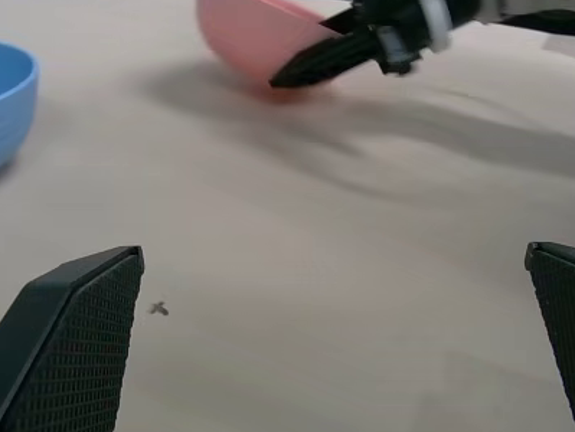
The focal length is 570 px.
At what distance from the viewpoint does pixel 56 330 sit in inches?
2.68

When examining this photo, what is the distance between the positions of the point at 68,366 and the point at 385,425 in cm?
14.3

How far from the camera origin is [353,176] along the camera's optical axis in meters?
0.337

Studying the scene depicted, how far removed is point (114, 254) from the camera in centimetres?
9.5

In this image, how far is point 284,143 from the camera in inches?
14.46

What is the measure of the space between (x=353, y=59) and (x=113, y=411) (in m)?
0.331

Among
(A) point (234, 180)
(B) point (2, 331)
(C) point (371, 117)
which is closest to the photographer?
(B) point (2, 331)

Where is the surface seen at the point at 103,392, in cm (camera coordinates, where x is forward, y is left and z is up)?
(8.2, 2.7, -2.6)

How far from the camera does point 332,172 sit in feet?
1.117

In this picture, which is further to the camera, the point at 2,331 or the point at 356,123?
the point at 356,123

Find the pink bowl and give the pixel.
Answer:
(257, 30)

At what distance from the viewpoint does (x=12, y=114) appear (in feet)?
0.974

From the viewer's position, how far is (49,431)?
65 millimetres

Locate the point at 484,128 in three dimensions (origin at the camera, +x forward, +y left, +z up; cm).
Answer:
(41.1, -14.3, 6.3)

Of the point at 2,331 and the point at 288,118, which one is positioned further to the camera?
the point at 288,118

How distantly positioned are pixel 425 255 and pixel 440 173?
0.089 metres

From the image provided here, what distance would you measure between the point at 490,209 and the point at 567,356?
23.9 cm

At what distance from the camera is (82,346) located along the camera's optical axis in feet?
0.247
